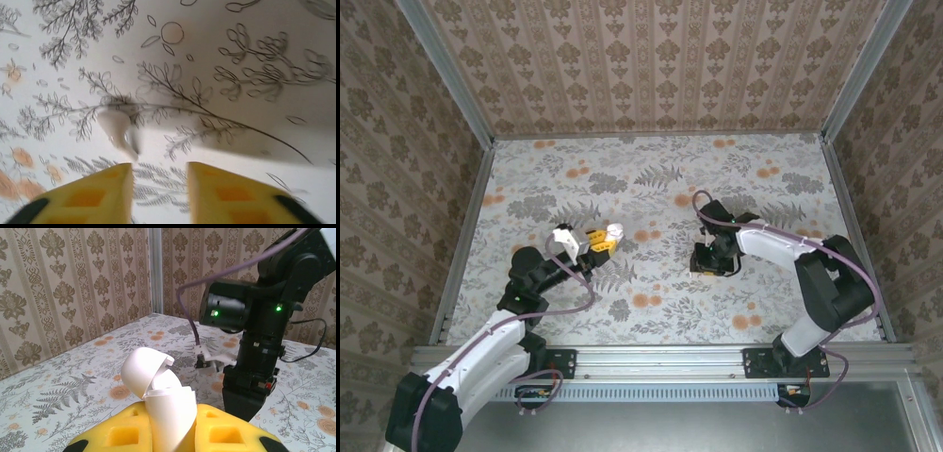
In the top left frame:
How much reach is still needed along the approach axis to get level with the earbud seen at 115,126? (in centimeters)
2.4 cm along the approach axis.
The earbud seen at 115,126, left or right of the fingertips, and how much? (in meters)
Around 0.022 m left.
